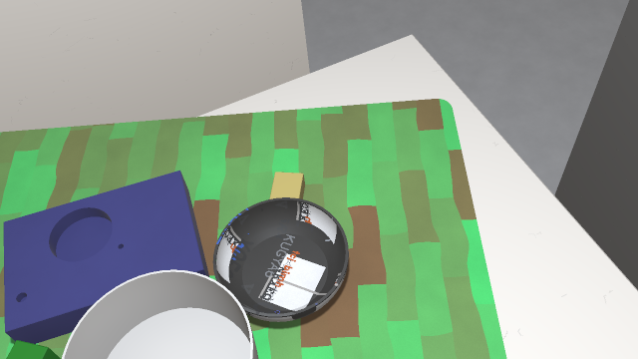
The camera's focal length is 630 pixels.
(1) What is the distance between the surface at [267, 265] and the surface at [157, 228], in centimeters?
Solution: 8.4
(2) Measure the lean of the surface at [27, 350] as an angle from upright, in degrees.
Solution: 90
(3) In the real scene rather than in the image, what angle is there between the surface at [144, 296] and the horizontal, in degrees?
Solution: 87
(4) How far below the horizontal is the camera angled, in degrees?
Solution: 53
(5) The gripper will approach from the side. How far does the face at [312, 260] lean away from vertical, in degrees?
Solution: 90
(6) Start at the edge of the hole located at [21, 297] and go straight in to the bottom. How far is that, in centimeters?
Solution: 0.6
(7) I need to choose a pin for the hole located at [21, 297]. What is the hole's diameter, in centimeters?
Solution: 0.7
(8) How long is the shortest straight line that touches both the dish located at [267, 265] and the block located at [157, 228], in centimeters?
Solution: 0.7
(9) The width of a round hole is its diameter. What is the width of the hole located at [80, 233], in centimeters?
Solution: 4.6
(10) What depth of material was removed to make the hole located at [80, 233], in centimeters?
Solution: 1.2
